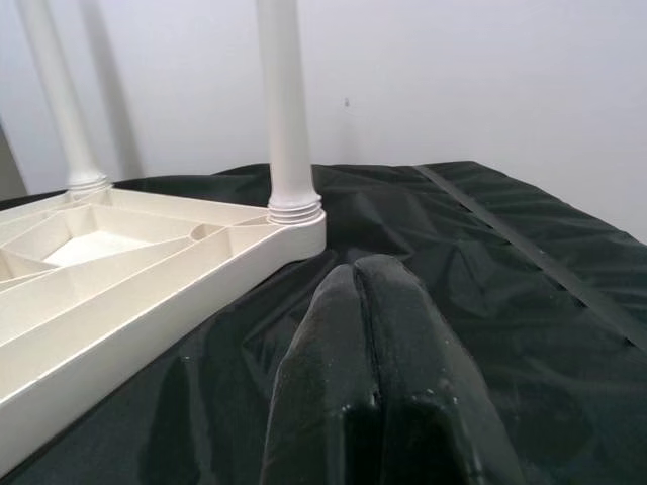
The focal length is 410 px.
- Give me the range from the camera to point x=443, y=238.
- 40.4 centimetres
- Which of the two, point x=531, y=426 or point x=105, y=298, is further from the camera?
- point x=105, y=298
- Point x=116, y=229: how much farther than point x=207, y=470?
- 30.0 centimetres
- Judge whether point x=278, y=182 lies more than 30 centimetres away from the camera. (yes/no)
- yes
